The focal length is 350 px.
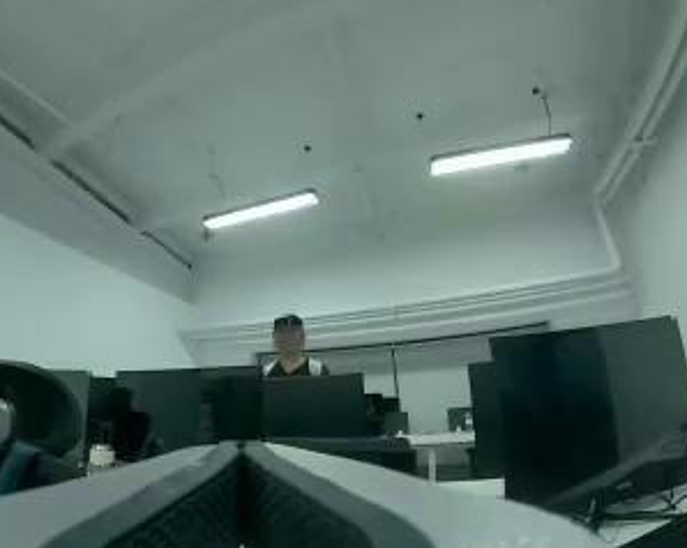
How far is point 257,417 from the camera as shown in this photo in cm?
84.4

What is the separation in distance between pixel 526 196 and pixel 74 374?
447.5 cm

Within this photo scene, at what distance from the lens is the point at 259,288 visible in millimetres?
4534

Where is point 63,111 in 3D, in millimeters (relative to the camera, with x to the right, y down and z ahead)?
(-2438, -1539, 2293)

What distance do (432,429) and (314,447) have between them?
3334 millimetres

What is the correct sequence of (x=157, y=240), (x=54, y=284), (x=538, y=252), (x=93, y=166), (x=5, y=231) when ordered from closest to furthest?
(x=5, y=231) < (x=54, y=284) < (x=93, y=166) < (x=538, y=252) < (x=157, y=240)

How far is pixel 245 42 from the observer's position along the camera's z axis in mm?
2072

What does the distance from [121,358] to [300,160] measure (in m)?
2.917

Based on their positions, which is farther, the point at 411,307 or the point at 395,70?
the point at 411,307

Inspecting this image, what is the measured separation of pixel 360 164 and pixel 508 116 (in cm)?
147.3

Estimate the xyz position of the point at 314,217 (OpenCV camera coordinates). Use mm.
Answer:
(-343, -705, 4321)

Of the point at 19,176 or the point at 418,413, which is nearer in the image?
the point at 19,176

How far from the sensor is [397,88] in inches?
109.37

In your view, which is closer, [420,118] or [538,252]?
[420,118]

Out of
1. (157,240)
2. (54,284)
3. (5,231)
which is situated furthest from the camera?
(157,240)

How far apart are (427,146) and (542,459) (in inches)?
123.20

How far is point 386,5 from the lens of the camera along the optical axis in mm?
2089

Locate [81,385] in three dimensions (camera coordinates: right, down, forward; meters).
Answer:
(-1.006, 0.459, 1.072)

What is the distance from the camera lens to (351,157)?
3.423 m

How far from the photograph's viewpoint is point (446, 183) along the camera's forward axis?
12.769ft

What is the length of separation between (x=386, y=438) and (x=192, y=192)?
11.883 ft

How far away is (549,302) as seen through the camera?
358.0 cm

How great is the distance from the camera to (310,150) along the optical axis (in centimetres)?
336.5
